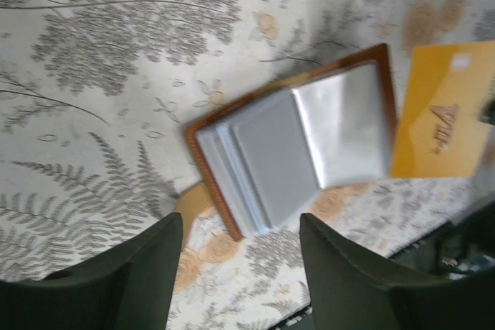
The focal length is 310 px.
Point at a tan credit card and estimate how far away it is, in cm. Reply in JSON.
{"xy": [460, 72], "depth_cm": 17.0}
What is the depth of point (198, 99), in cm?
20.5
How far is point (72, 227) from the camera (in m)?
0.195
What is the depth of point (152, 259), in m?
0.096
